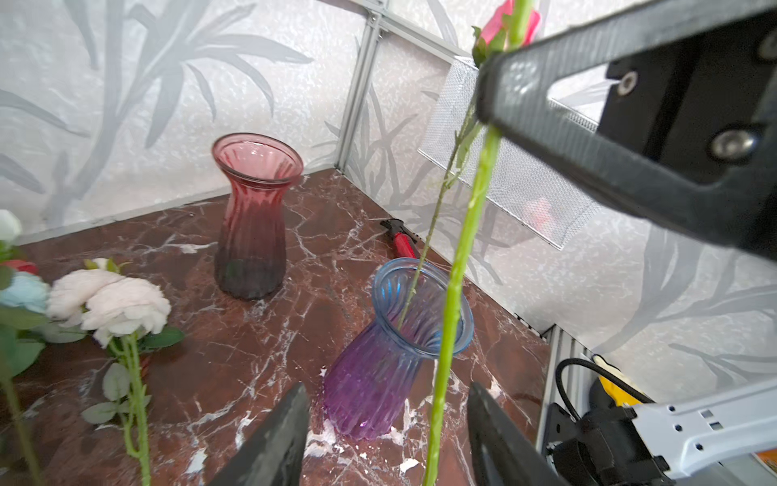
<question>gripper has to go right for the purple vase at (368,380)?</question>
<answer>nope</answer>
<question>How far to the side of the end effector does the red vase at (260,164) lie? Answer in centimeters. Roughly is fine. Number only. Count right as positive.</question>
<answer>-16</answer>
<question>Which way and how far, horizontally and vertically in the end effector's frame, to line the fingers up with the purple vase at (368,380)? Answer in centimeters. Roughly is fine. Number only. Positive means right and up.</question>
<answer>(-2, -17)</answer>
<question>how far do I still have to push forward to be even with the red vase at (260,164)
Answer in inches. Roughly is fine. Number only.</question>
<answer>12</answer>
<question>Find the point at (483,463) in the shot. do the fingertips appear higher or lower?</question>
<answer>higher</answer>
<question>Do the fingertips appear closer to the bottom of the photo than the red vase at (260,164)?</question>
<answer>yep</answer>
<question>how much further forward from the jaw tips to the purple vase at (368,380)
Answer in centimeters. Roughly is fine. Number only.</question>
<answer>14</answer>
